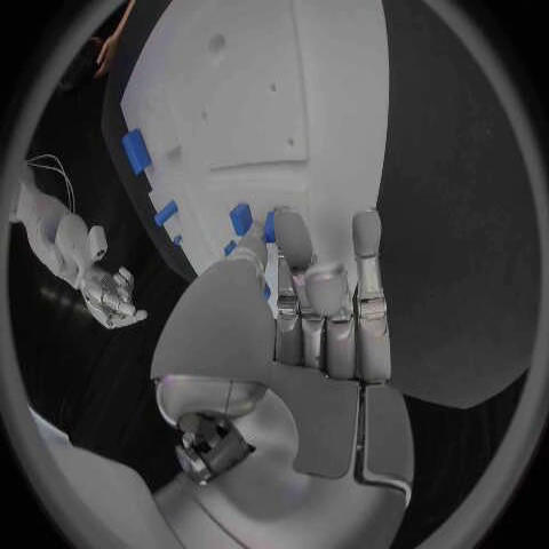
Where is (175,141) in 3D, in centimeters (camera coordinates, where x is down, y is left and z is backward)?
(-12.4, 11.7, -13.0)

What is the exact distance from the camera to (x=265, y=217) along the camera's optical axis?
141 millimetres

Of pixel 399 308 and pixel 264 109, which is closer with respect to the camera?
pixel 264 109

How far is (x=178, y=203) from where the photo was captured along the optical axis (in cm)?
19.8

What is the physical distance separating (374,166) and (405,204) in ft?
0.112

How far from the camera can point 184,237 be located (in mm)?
274

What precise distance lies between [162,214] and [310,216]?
21.0cm

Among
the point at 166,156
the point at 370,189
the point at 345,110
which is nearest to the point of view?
the point at 345,110

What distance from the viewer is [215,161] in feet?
0.412

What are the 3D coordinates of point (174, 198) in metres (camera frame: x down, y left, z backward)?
(-0.096, 0.160, -0.199)

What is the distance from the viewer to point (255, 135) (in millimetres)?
94

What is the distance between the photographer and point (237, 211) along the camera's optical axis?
5.30 inches

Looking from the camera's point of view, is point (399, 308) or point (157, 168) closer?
point (399, 308)

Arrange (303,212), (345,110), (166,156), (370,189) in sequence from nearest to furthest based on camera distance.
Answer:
(345,110) → (370,189) → (303,212) → (166,156)

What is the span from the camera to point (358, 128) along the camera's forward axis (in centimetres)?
7.0

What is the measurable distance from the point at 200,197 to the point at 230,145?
0.095m

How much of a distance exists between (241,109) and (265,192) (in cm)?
5.8

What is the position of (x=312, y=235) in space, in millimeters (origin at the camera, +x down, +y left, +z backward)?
(-29, -32, -135)

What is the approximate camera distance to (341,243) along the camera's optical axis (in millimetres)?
126

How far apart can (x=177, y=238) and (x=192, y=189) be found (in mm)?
125

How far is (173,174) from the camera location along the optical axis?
178mm

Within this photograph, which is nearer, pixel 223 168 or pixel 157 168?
pixel 223 168

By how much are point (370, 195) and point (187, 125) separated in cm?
18.0
